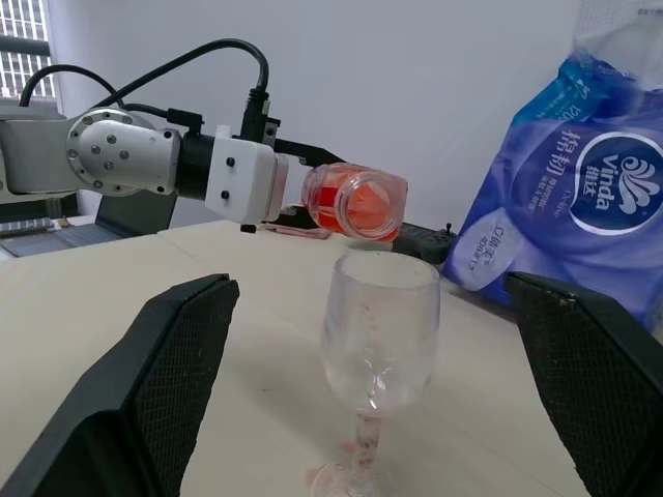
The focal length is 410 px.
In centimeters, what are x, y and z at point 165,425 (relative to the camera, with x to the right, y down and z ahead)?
(-2.7, 2.8, 6.6)

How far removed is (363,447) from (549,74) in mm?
573

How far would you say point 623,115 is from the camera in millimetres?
509

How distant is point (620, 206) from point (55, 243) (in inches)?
42.11

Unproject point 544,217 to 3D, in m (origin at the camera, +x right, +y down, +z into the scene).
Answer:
(0.270, -0.041, 0.510)

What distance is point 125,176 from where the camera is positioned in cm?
25.9

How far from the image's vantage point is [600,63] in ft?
1.73

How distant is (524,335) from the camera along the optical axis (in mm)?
94

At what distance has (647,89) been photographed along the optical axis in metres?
0.50

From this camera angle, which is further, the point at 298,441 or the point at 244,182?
the point at 298,441

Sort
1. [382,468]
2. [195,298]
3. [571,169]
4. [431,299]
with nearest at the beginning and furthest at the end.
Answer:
1. [195,298]
2. [431,299]
3. [382,468]
4. [571,169]

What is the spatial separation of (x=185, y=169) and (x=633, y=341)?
0.855 ft

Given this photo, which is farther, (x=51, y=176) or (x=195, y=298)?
(x=51, y=176)

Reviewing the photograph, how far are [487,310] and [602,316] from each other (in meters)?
0.53

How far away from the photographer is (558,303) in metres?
0.08

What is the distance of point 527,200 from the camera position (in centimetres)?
52.8

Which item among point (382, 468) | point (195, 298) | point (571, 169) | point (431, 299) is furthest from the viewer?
point (571, 169)

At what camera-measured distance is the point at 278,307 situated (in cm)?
52.8

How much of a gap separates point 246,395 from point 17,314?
304 millimetres

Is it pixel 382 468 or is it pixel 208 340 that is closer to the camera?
pixel 208 340

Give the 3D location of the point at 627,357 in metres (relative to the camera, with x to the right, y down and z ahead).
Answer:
(0.046, 0.017, 0.063)

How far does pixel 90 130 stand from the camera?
24.8 cm
